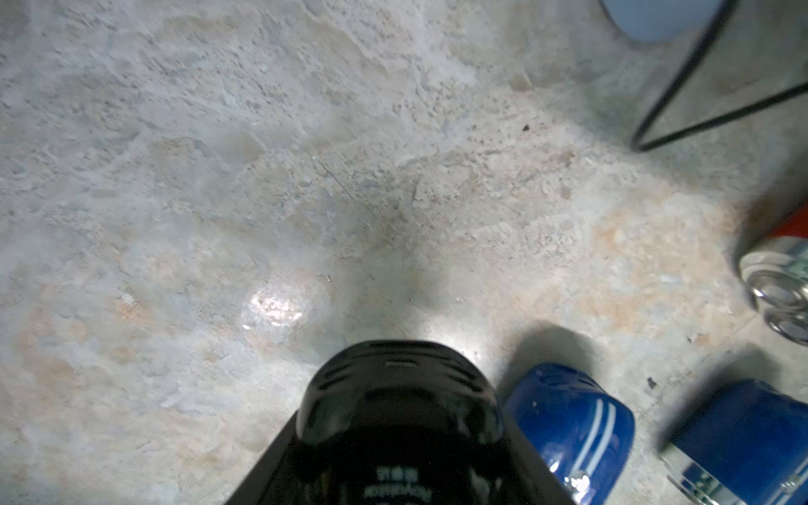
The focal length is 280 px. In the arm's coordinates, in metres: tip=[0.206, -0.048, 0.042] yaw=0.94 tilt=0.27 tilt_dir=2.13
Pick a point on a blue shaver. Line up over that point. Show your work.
Blue shaver: pixel (569, 419)
Where the gripper would land: (390, 358)
Error right in the picture ≈ 0.076 m
Error up in the picture ≈ -0.020 m
Picture right, in the arm's axes = (cos(yaw), sin(yaw)) = (cos(0.94), sin(0.94)) = (0.590, 0.808)
Picture up, in the arm's axes = (-sin(yaw), cos(yaw)) = (-0.808, 0.590)
Move = error right × picture right + error up × picture up = 0.076 × (0.590, 0.808) + (-0.020) × (-0.808, 0.590) = (0.061, 0.050) m
New position = tip + move = (0.206, -0.048) + (0.061, 0.050) = (0.267, 0.002) m
Distance to move = √(0.061² + 0.050²) = 0.079 m
Lined up before moving (within 0.02 m)? 0.079 ≥ 0.02, so no
